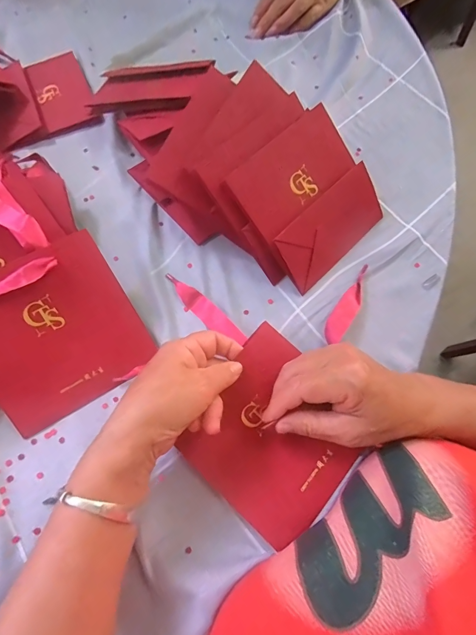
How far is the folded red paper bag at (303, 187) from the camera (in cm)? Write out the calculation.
Endpoints: (272, 139), (350, 250)
True size ≈ 13.8 cm
Size in pixels = sqrt((350 - 272)^2 + (250 - 139)^2) = 136 px
Focal length ≈ 340 px
Distance from the camera = focal length * true size / size in pixels = 340 * 13.8 / 136 = 34.5 cm
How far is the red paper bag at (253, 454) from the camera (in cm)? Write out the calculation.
Endpoints: (236, 356), (351, 468)
True size ≈ 13.7 cm
Size in pixels = sqrt((351 - 236)^2 + (468 - 356)^2) = 161 px
Distance from the camera = focal length * true size / size in pixels = 340 * 13.7 / 161 = 28.9 cm
